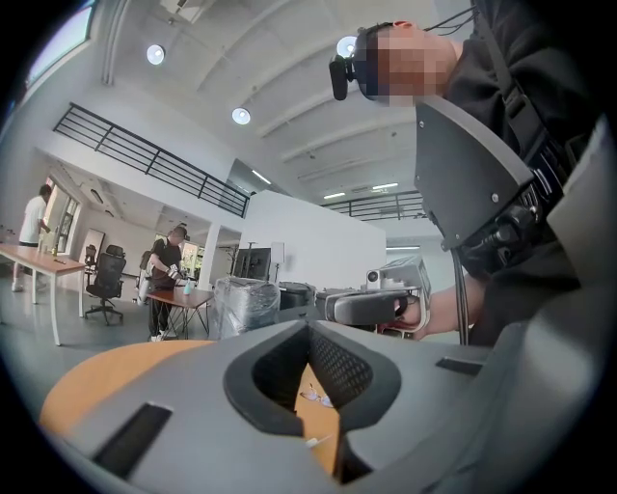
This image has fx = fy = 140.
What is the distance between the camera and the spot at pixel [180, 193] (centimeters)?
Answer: 339.5 cm.
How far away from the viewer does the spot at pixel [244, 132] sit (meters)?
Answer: 5.008 m.
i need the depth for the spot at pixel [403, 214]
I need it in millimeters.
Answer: 4375 mm.
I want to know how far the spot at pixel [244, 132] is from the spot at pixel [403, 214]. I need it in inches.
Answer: 277.8 in.
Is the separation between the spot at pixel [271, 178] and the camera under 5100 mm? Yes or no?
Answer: No.
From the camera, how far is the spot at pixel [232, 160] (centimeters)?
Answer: 498.0 cm.
